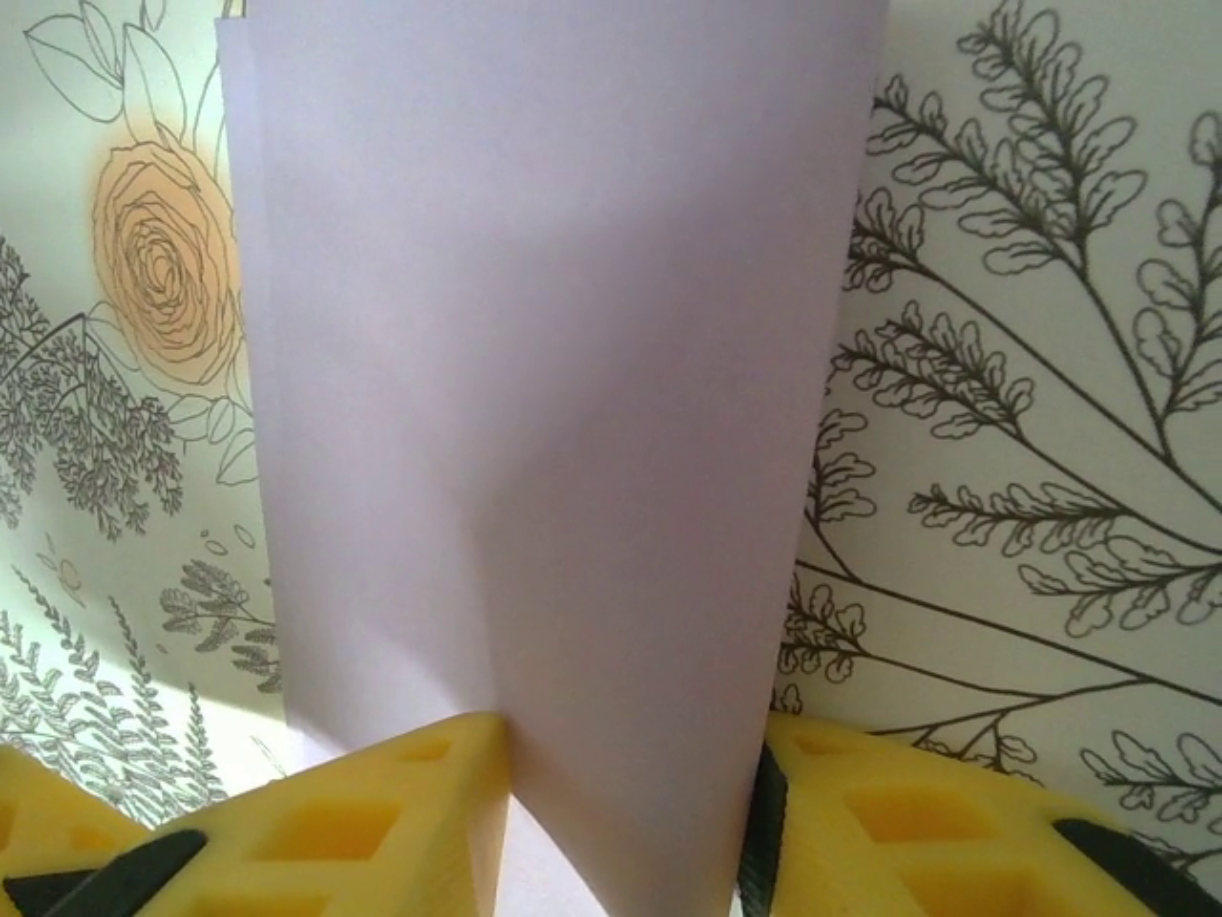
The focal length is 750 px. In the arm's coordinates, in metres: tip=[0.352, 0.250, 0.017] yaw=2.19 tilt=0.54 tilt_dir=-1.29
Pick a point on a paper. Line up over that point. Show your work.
Paper: at (558, 220)
Spot straight below the gripper: (626, 742)
Error right in the image ≈ -0.004 m
Error up in the image ≈ 0.062 m
Image right, in the arm's axes = (cos(yaw), sin(yaw)) = (cos(2.19), sin(2.19)) = (-0.580, 0.814)
Image up, in the arm's axes = (-sin(yaw), cos(yaw)) = (-0.814, -0.580)
Move = error right × image right + error up × image up = -0.004 × (-0.580, 0.814) + 0.062 × (-0.814, -0.580) = (-0.048, -0.039) m
Target = tip + move = (0.352, 0.250) + (-0.048, -0.039) = (0.304, 0.211) m
Distance to move = √((-0.048)² + (-0.039)²) = 0.062 m
Already lined up (within 0.02 m)? 0.062 ≥ 0.02, so no
